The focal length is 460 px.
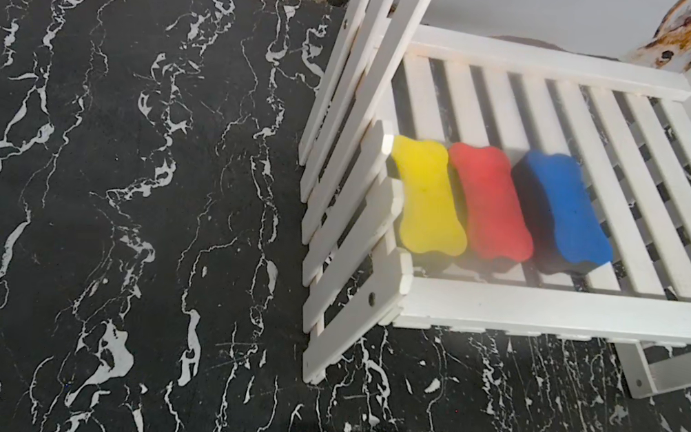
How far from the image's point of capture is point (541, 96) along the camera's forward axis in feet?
1.172

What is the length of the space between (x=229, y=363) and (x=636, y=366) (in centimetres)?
34.0

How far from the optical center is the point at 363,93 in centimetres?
28.3

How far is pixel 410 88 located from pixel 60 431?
30.9cm

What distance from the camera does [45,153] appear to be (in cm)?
35.9

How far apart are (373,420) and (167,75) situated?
13.65 inches

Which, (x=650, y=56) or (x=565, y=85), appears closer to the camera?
(x=565, y=85)

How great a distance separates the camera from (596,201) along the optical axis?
32.8 cm

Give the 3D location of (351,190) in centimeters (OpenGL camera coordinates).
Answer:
(0.1, 1.4, -28.4)

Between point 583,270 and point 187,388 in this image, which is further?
point 187,388

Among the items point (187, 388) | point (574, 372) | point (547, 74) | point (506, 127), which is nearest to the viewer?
point (187, 388)

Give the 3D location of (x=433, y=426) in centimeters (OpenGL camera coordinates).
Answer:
(6.3, -14.8, -35.2)

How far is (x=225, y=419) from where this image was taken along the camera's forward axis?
1.002 feet

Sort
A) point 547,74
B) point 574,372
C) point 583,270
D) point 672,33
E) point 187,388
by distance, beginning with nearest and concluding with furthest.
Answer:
point 583,270 → point 187,388 → point 547,74 → point 574,372 → point 672,33

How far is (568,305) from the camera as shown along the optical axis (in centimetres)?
25.7

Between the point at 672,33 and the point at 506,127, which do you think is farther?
the point at 672,33

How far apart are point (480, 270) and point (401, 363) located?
14.4cm

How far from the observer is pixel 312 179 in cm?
38.3

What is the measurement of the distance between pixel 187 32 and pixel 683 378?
20.61 inches

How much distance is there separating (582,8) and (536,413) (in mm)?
472

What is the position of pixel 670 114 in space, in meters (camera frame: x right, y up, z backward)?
(0.246, 0.072, -0.398)

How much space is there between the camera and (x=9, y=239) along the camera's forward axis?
315mm

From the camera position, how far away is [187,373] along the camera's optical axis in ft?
1.024
